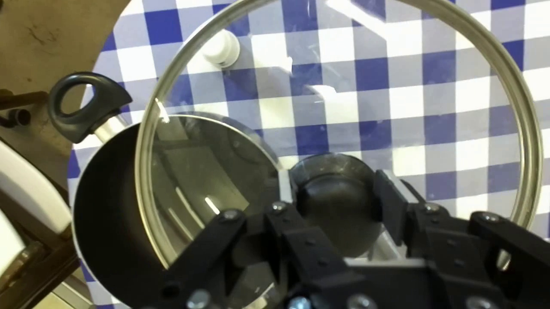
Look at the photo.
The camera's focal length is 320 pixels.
### In a selfie-style mirrored version of this photo, is the pot handle on the right side?
Yes

### Of the lid and the pot handle, how many sit further left in the photo than the pot handle: none or one?
None

